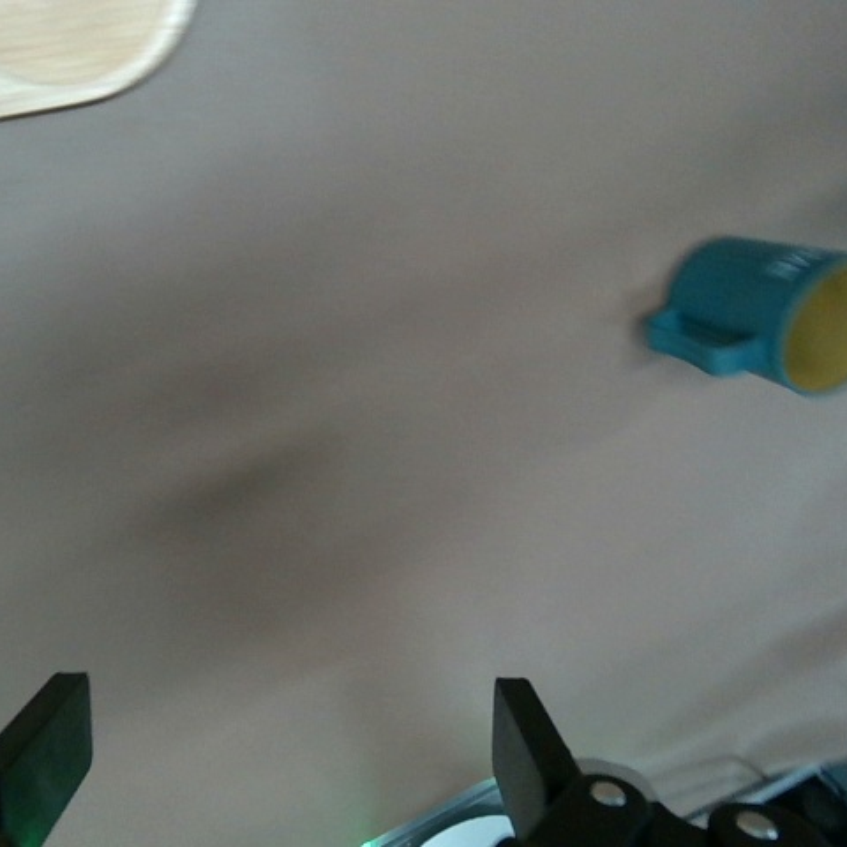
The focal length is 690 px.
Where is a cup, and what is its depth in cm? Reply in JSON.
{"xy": [784, 339], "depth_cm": 36.9}
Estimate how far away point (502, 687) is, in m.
0.143
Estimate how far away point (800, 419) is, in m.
0.522
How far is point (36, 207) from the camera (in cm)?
32.3
